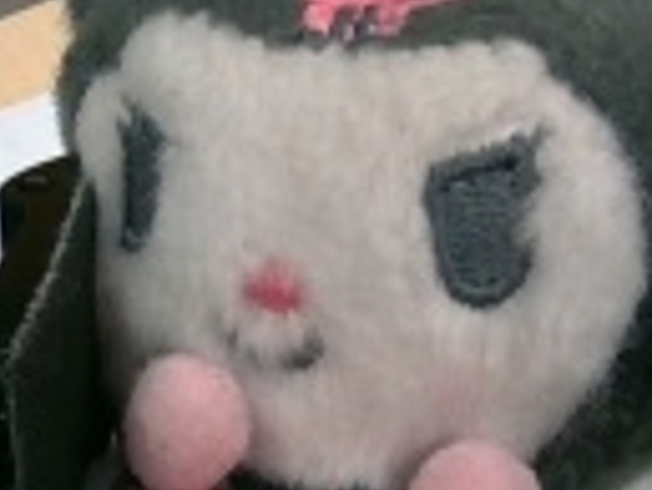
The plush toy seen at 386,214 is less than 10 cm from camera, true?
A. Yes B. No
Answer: A.
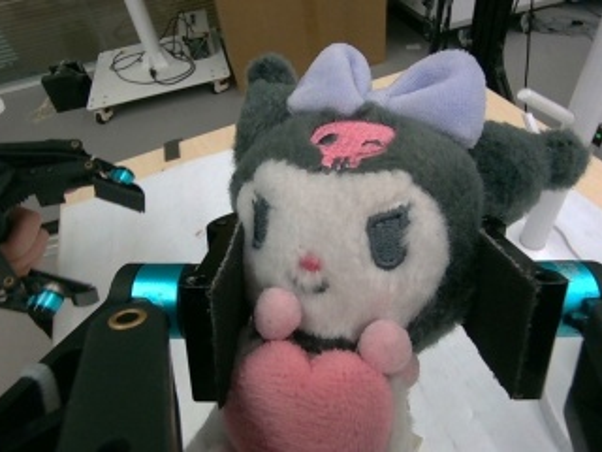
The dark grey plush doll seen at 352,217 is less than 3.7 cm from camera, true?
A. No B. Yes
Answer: A.
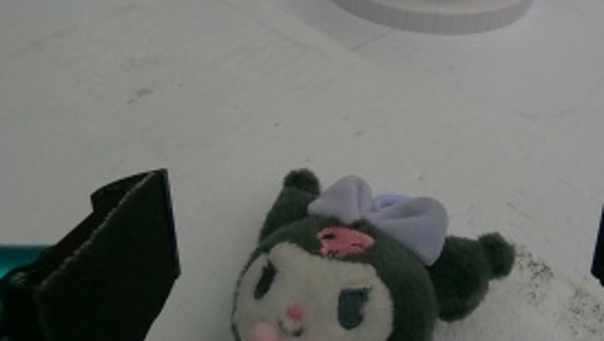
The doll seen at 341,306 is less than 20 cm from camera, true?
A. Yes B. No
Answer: A.
